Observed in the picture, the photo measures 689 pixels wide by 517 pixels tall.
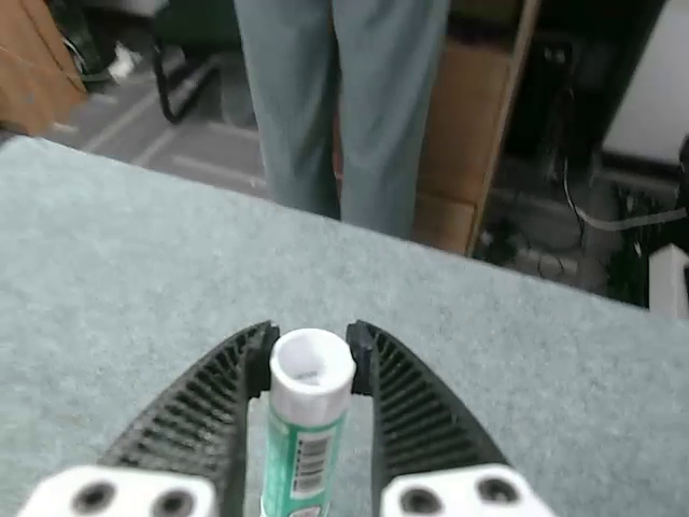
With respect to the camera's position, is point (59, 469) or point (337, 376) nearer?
point (337, 376)

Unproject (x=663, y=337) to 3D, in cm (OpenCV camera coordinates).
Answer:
(27.7, 7.1, 41.7)

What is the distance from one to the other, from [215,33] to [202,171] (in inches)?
15.77

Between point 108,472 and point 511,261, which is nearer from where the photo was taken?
point 108,472

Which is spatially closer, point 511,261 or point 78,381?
point 78,381

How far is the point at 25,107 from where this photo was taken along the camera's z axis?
5.417 ft

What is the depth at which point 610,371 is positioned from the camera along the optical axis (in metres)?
0.400

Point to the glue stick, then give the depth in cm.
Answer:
(304, 442), 12.4 cm

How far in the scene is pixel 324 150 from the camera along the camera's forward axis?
2.865 ft

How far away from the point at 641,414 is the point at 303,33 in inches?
23.65

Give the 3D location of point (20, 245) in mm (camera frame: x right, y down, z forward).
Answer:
(-344, -10, 533)

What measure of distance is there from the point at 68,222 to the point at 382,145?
46.5 cm

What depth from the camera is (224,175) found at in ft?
4.960

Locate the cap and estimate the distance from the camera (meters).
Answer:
(312,363), 0.122 meters

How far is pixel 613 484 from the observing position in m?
0.347

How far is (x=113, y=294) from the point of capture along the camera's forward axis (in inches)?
18.97

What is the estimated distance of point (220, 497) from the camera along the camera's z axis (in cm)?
7.5

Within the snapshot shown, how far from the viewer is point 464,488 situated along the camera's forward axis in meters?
0.073

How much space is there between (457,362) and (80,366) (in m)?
0.329
